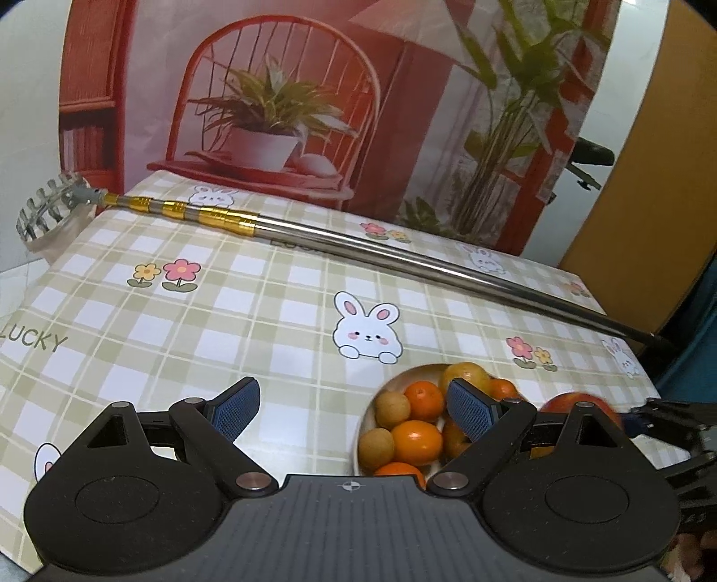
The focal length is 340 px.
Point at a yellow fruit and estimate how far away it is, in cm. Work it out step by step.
Location: (377, 441)
Edge pixels: (357, 449), (394, 449)
Size in the image = 394 - 357 = 37 px
True size ≈ 2.3 cm
Depth = focal length * true size / size in the image = 340 * 2.3 / 37 = 21.1 cm
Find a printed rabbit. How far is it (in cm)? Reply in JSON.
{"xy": [359, 334], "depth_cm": 32.8}
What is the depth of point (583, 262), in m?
0.65
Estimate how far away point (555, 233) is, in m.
1.06
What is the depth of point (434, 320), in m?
0.38
